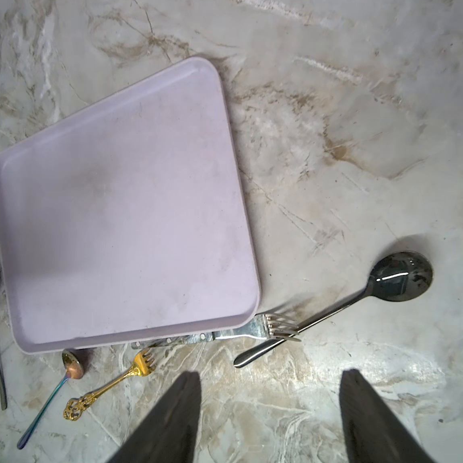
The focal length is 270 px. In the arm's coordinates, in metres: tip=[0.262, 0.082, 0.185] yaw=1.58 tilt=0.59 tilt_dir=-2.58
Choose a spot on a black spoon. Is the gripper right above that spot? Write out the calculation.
Black spoon: at (334, 310)
Where the gripper would land: (333, 292)
Gap right in the picture ≈ 0.001 m
Gap up in the picture ≈ -0.015 m
Picture right, in the arm's axes = (cos(yaw), sin(yaw)) = (cos(1.58), sin(1.58)) = (-0.009, 1.000)
Picture up, in the arm's axes = (-sin(yaw), cos(yaw)) = (-1.000, -0.009)
Move = gap right · picture right + gap up · picture up = 0.001 · (-0.009, 1.000) + (-0.015) · (-1.000, -0.009) = (0.015, 0.001) m
Target = tip + move = (0.262, 0.082) + (0.015, 0.001) = (0.277, 0.083) m
Distance to move = √(0.015² + 0.001²) = 0.015 m
Lined up (within 0.02 m)? 0.015 < 0.02, so yes
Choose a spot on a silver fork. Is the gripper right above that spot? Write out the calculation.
Silver fork: at (267, 326)
Where the gripper would land: (333, 292)
Gap right in the picture ≈ -0.066 m
Gap up in the picture ≈ -0.036 m
Picture right, in the arm's axes = (cos(yaw), sin(yaw)) = (cos(1.58), sin(1.58)) = (-0.009, 1.000)
Picture up, in the arm's axes = (-sin(yaw), cos(yaw)) = (-1.000, -0.009)
Move = gap right · picture right + gap up · picture up = -0.066 · (-0.009, 1.000) + (-0.036) · (-1.000, -0.009) = (0.037, -0.066) m
Target = tip + move = (0.262, 0.082) + (0.037, -0.066) = (0.299, 0.016) m
Distance to move = √(0.037² + (-0.066)²) = 0.076 m
Lined up (within 0.02 m)? 0.076 ≥ 0.02, so no
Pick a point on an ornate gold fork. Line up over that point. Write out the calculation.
Ornate gold fork: at (110, 385)
Where the gripper would land: (333, 292)
Gap right in the picture ≈ -0.272 m
Gap up in the picture ≈ -0.125 m
Picture right, in the arm's axes = (cos(yaw), sin(yaw)) = (cos(1.58), sin(1.58)) = (-0.009, 1.000)
Picture up, in the arm's axes = (-sin(yaw), cos(yaw)) = (-1.000, -0.009)
Move = gap right · picture right + gap up · picture up = -0.272 · (-0.009, 1.000) + (-0.125) · (-1.000, -0.009) = (0.127, -0.271) m
Target = tip + move = (0.262, 0.082) + (0.127, -0.271) = (0.389, -0.189) m
Distance to move = √(0.127² + (-0.271)²) = 0.299 m
Lined up to begin with (within 0.02 m)? 0.299 ≥ 0.02, so no
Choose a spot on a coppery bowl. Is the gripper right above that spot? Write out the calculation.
Coppery bowl: at (75, 367)
Where the gripper would land: (333, 292)
Gap right in the picture ≈ -0.326 m
Gap up in the picture ≈ -0.109 m
Picture right, in the arm's axes = (cos(yaw), sin(yaw)) = (cos(1.58), sin(1.58)) = (-0.009, 1.000)
Picture up, in the arm's axes = (-sin(yaw), cos(yaw)) = (-1.000, -0.009)
Move = gap right · picture right + gap up · picture up = -0.326 · (-0.009, 1.000) + (-0.109) · (-1.000, -0.009) = (0.112, -0.325) m
Target = tip + move = (0.262, 0.082) + (0.112, -0.325) = (0.374, -0.243) m
Distance to move = √(0.112² + (-0.325)²) = 0.344 m
Lined up (within 0.02 m)? 0.344 ≥ 0.02, so no
